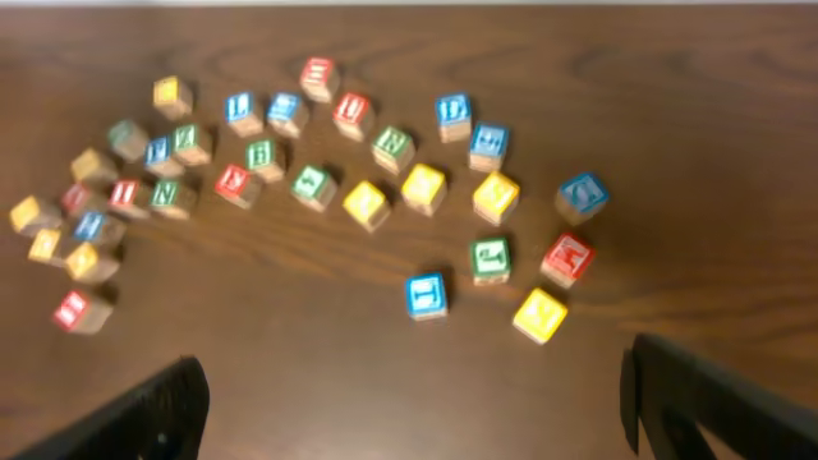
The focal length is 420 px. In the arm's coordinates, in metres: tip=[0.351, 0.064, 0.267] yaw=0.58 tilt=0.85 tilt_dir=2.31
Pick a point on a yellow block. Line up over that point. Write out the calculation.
Yellow block: at (540, 313)
Where the gripper would land: (462, 400)
Gap right in the image ≈ 0.065 m
Gap up in the image ≈ 0.063 m
Image right, in the arm's axes = (cos(yaw), sin(yaw)) = (cos(0.58), sin(0.58)) = (0.836, 0.548)
Image up, in the arm's axes = (-sin(yaw), cos(yaw)) = (-0.548, 0.836)
Move = gap right × image right + gap up × image up = 0.065 × (0.836, 0.548) + 0.063 × (-0.548, 0.836) = (0.020, 0.088) m
Target = tip + move = (0.351, 0.064) + (0.020, 0.088) = (0.371, 0.152) m
Length of the move = √(0.020² + 0.088²) = 0.090 m
Lined up to begin with (within 0.02 m)? 0.090 ≥ 0.02, so no
